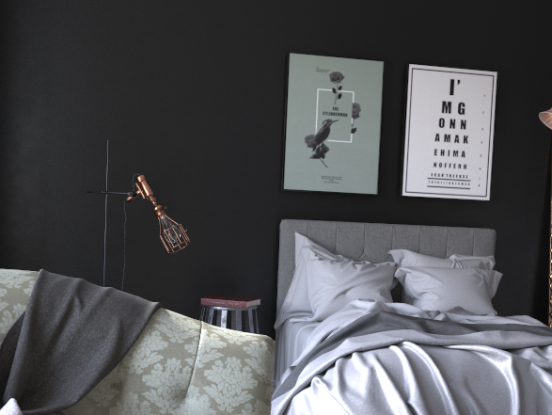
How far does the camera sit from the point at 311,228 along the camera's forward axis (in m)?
6.50

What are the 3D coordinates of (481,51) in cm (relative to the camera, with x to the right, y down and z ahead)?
(169, -128, 688)

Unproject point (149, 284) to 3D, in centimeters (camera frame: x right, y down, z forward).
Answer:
(-97, 60, 646)

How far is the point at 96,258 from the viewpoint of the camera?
640 centimetres

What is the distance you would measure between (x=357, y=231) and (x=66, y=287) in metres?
4.28

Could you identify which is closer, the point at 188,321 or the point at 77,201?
the point at 188,321

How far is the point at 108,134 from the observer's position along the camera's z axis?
6419mm

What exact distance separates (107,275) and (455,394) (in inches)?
129

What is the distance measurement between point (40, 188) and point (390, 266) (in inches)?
105

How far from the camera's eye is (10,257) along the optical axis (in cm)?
631

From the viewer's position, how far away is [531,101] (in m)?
6.95

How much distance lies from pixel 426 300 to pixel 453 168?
1.29 meters

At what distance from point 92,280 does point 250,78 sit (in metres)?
1.97

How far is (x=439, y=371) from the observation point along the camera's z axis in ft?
13.1

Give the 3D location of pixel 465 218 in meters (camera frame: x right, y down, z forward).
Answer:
(1.57, 0.09, 6.86)

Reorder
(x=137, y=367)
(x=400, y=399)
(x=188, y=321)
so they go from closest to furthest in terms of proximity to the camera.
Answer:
1. (x=137, y=367)
2. (x=188, y=321)
3. (x=400, y=399)

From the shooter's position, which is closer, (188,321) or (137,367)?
(137,367)

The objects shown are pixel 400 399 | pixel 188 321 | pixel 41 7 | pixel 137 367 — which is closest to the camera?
pixel 137 367

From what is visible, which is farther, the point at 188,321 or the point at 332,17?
the point at 332,17

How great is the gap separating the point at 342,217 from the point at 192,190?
1211mm

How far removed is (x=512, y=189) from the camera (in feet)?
22.7

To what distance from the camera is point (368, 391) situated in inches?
154

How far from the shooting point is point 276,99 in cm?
661
